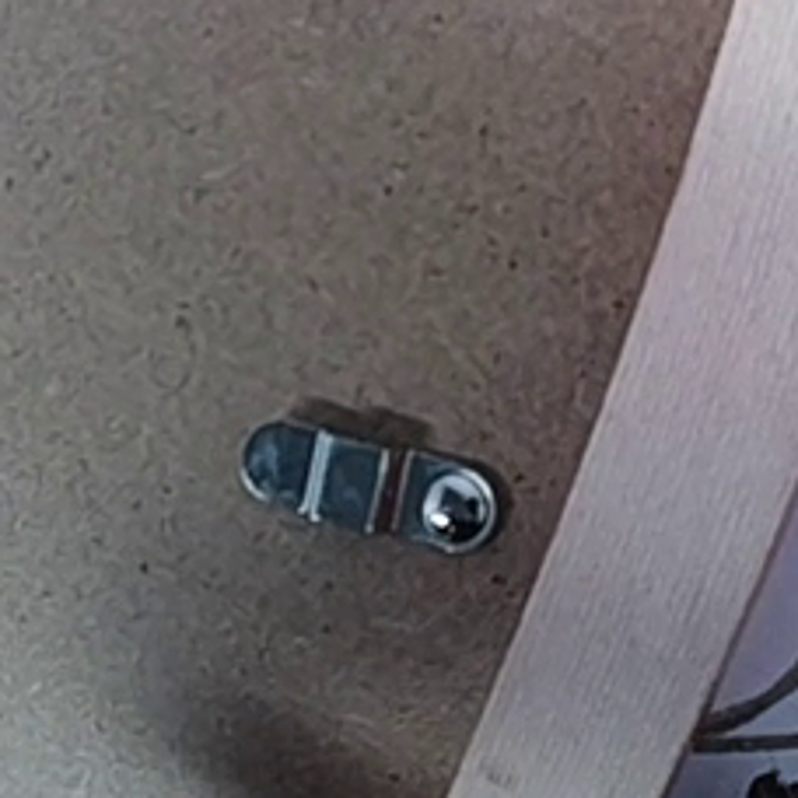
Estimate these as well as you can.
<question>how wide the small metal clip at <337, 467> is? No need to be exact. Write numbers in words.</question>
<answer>Eleven millimetres.</answer>
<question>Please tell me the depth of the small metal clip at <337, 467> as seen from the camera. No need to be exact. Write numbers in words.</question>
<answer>One hundred eight millimetres.</answer>
